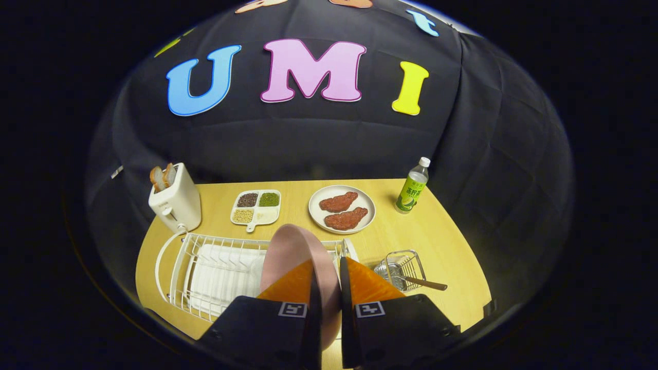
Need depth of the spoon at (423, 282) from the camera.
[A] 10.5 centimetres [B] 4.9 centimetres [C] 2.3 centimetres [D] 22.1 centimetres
D
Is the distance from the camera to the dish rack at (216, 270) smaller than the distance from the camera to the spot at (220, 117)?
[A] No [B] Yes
B
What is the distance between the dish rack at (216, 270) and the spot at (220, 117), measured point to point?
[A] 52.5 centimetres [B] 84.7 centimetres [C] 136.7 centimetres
A
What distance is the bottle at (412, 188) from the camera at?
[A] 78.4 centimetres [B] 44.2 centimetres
B
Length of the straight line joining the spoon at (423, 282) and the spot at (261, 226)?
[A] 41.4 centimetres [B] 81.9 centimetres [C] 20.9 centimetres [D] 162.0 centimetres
A
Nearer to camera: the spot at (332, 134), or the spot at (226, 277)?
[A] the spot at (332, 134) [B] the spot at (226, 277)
B
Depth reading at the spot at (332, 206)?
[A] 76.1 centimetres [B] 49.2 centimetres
B
